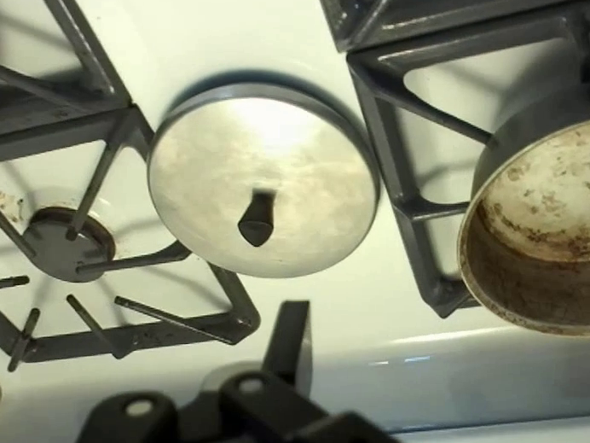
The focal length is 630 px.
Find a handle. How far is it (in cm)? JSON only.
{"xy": [257, 220], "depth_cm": 39.0}
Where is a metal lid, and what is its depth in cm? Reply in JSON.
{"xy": [264, 186], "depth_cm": 41.1}
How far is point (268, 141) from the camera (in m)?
0.390
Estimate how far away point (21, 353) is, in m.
0.592
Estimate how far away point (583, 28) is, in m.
0.345
